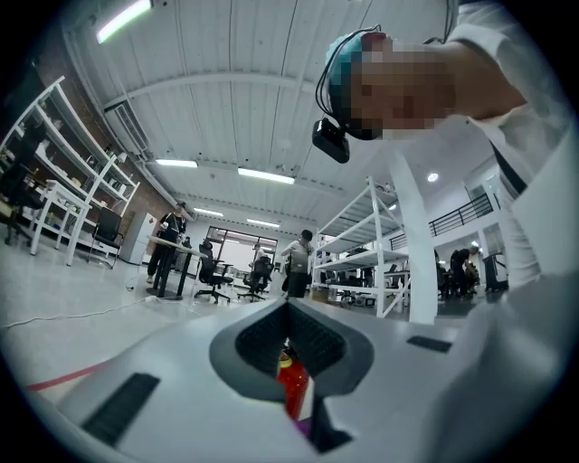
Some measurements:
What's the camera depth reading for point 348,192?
3.17 metres.
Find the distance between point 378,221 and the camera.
It's about 1.30 metres away.
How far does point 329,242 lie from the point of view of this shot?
The depth is 2.47 metres.
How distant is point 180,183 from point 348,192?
~4.99 metres
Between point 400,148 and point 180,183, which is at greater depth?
Point 180,183 is further away.
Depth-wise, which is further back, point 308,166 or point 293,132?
Point 308,166 is farther.
